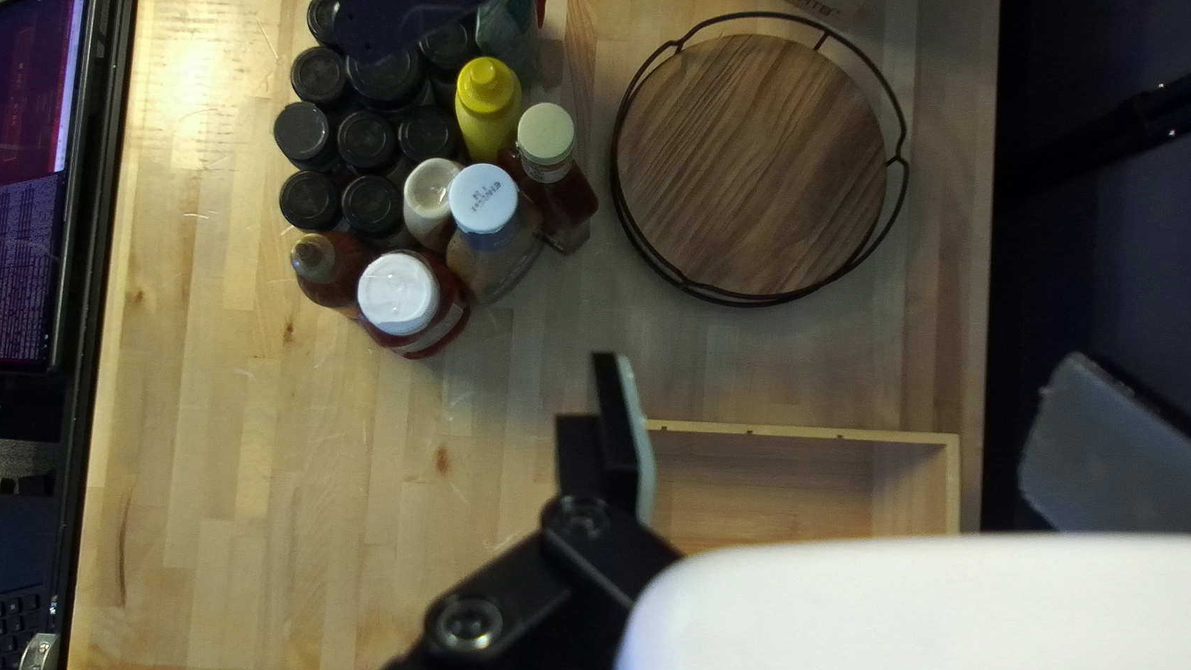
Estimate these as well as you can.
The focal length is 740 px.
After mirroring the image top-to-bottom, which would appear higher, the yellow bottle @ (x=486, y=83) or the white lid @ (x=397, y=286)?

the white lid

In a horizontally flipped, selfie-style version of this photo, is the white lid @ (x=397, y=286) on the left or right?

right

Pulling the white lid @ (x=397, y=286) to centre it in the picture: is the trailing edge its left or right side?

left

